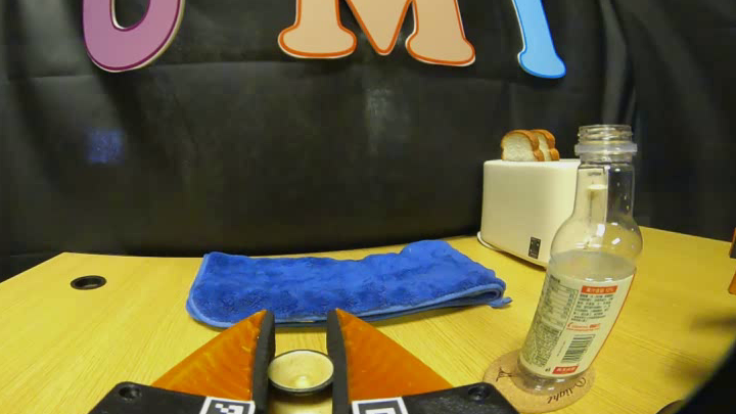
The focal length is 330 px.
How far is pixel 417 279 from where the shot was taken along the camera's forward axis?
1.097 ft

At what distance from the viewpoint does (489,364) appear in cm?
22.6

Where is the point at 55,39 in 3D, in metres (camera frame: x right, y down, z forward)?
(-0.502, -0.308, 0.278)

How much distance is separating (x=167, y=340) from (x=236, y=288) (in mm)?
93

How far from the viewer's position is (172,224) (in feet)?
1.47

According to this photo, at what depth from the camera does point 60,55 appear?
0.29 meters

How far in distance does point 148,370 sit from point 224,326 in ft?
0.29

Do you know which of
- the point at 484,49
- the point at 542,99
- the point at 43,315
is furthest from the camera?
the point at 542,99

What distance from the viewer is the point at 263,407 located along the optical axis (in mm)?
72

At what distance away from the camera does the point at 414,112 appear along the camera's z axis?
49.0cm

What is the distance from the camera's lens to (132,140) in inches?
15.19

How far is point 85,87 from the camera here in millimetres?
332

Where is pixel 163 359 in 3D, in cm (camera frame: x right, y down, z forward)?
(-15.8, 15.1, 20.5)

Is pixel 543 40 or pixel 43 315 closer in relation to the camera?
pixel 43 315

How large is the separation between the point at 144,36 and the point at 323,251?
0.47m

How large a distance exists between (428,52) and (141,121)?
466 millimetres

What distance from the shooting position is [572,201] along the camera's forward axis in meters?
0.36

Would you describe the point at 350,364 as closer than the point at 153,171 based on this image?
Yes

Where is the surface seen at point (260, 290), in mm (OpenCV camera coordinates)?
(-102, 96, 299)

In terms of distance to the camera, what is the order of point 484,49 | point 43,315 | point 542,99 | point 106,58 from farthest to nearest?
point 542,99 → point 484,49 → point 106,58 → point 43,315

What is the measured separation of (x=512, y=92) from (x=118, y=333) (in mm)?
707

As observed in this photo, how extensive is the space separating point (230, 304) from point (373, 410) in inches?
9.66

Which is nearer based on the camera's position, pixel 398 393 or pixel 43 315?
pixel 398 393
